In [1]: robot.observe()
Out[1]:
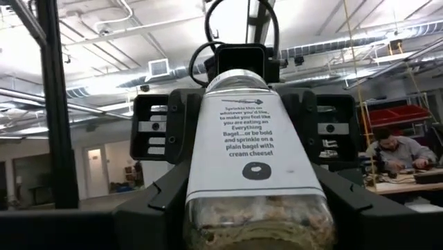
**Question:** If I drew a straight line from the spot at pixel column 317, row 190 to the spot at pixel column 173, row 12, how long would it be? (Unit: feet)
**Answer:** about 11.2 feet

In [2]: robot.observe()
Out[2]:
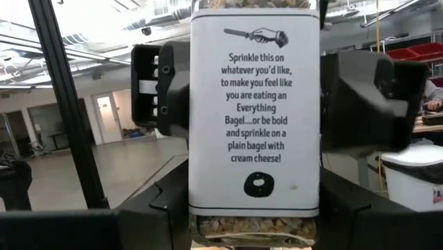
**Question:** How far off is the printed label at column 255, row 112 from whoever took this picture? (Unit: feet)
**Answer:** about 0.2 feet

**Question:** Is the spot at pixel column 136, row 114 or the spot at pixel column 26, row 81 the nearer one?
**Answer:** the spot at pixel column 136, row 114

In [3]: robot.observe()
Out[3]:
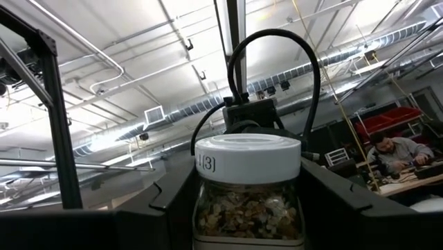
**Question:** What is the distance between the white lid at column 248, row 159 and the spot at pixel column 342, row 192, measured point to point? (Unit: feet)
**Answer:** about 0.1 feet

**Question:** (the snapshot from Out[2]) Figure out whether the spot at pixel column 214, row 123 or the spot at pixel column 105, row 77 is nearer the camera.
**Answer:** the spot at pixel column 214, row 123

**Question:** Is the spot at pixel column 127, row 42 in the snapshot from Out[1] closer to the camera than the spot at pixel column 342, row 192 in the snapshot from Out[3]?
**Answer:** nope

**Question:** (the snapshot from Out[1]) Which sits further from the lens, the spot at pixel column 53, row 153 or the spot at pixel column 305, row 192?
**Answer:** the spot at pixel column 53, row 153

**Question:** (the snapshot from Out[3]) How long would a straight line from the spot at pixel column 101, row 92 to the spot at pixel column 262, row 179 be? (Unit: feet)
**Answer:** about 12.6 feet

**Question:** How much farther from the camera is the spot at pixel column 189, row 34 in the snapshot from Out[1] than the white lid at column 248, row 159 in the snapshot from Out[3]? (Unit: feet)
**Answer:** 11.4 feet

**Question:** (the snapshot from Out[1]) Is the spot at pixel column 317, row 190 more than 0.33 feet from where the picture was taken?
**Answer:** nope

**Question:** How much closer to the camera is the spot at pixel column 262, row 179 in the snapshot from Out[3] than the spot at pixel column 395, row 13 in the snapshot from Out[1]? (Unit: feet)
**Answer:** 11.8 feet

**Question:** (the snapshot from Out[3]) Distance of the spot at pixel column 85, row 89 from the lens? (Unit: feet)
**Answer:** about 10.8 feet

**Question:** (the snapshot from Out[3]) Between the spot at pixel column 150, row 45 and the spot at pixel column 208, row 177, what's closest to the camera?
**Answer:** the spot at pixel column 208, row 177

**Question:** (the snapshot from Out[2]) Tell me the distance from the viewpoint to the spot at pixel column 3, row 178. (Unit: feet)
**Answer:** about 1.8 feet

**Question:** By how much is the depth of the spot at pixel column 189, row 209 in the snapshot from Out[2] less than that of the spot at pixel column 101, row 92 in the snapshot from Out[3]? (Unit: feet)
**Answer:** 10.9 feet

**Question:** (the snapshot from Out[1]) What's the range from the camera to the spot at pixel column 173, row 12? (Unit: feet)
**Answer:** about 9.9 feet

